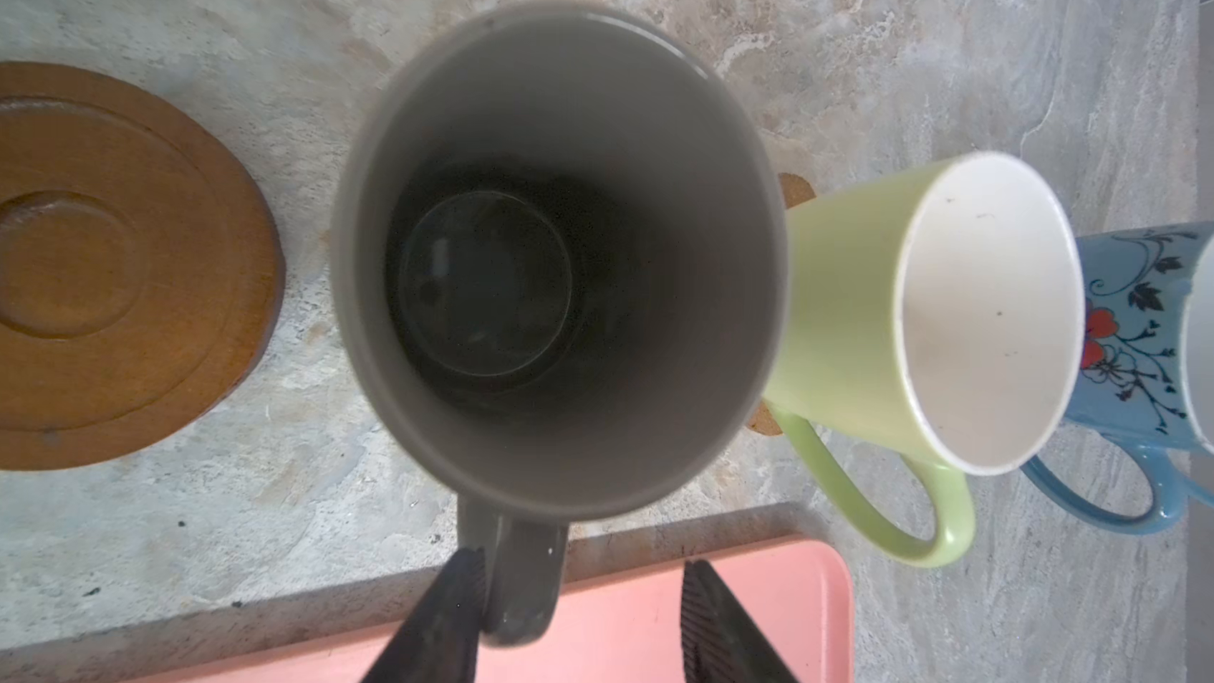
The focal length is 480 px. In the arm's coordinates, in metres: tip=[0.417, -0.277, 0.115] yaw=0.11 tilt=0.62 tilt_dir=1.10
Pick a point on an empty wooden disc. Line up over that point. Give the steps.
Empty wooden disc: at (82, 263)
Spot straight below the gripper: (480, 444)
Gap right in the picture: about -0.120 m
Gap up in the picture: about 0.065 m
Picture right, in the arm's axes = (cos(yaw), sin(yaw)) = (cos(0.11), sin(0.11)) = (0.994, 0.110)
Picture up, in the arm's axes = (-sin(yaw), cos(yaw)) = (-0.110, 0.994)
Move = gap right * picture right + gap up * picture up = -0.120 * (0.994, 0.110) + 0.065 * (-0.110, 0.994) = (-0.126, 0.051) m
Goal = tip + move = (0.417, -0.277) + (-0.126, 0.051) = (0.291, -0.226) m
Length of the move = sqrt((-0.126)^2 + 0.051^2) = 0.136 m
Lined up before moving (within 0.02 m)? 0.136 >= 0.02, so no
